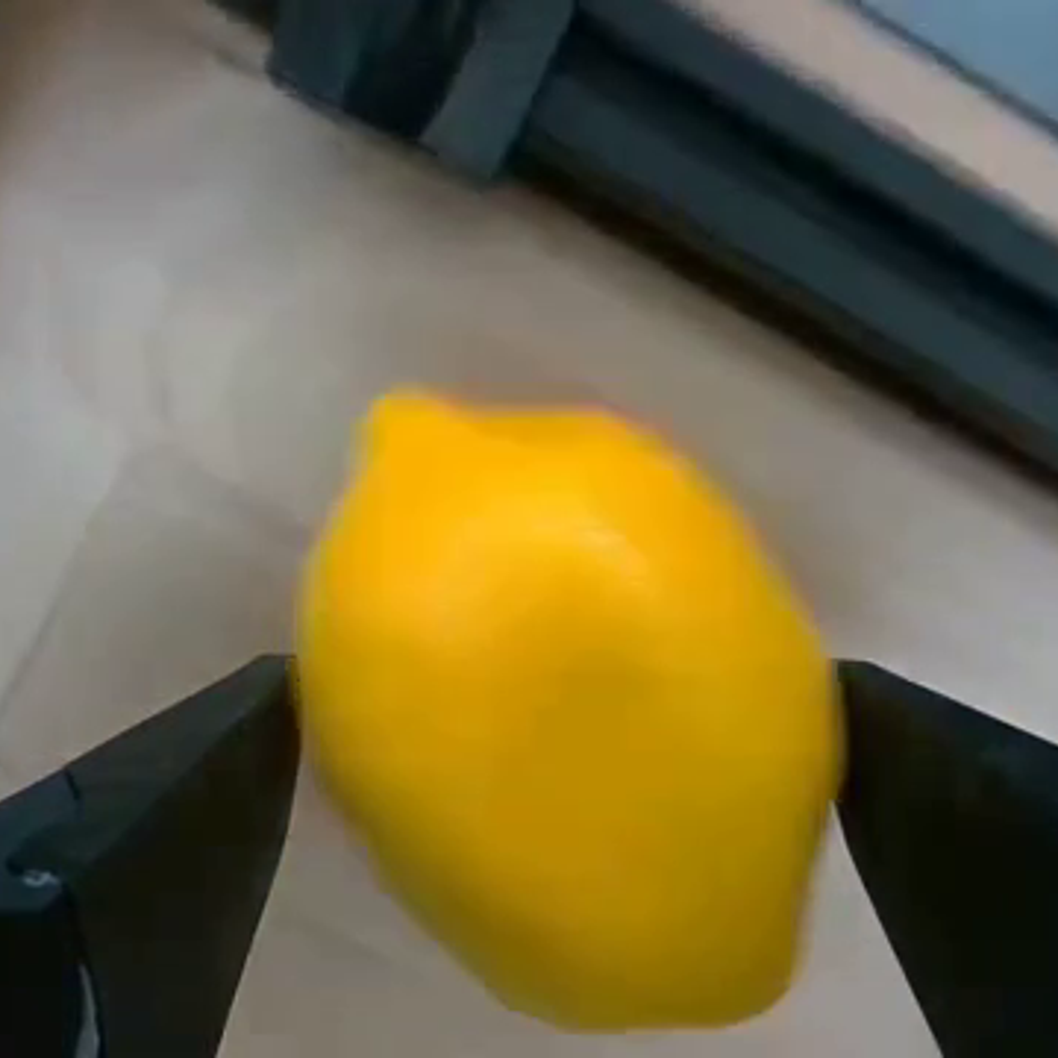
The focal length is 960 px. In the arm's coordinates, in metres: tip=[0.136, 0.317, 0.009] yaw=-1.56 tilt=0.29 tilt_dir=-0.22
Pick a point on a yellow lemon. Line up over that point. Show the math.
Yellow lemon: at (571, 730)
Going straight down, the gripper lands at: (534, 704)
Offset right in the picture ≈ 0.000 m
Offset up in the picture ≈ 0.002 m
Picture right, in the arm's axes = (cos(yaw), sin(yaw)) = (cos(-1.56), sin(-1.56)) = (0.011, -1.000)
Picture up, in the arm's axes = (-sin(yaw), cos(yaw)) = (1.000, 0.011)
Move = offset right × picture right + offset up × picture up = 0.000 × (0.011, -1.000) + 0.002 × (1.000, 0.011) = (0.002, 0.000) m
New position = tip + move = (0.136, 0.317) + (0.002, 0.000) = (0.138, 0.317) m
Distance to move = √(0.002² + 0.000²) = 0.002 m
Lined up to begin with (within 0.02 m)? 0.002 < 0.02, so yes
